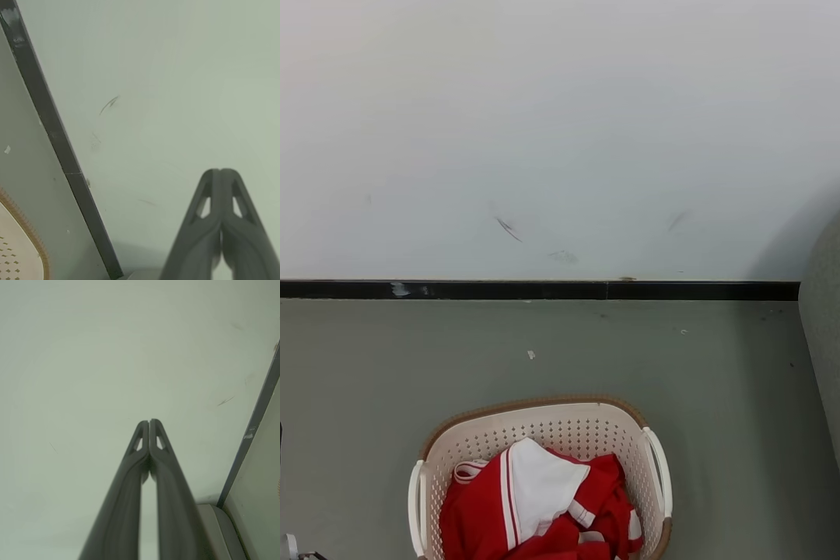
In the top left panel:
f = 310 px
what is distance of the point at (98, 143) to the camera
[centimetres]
72.1 cm.
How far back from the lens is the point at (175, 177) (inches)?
Approximately 27.2 in.
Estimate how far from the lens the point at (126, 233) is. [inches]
32.8 in from the camera.
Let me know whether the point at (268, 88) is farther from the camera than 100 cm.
nope
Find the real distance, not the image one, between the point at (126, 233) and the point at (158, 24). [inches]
About 21.0 in.
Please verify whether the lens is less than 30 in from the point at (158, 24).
yep
